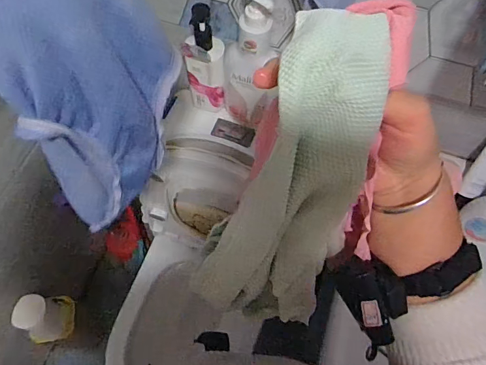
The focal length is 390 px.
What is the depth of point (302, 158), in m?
0.228
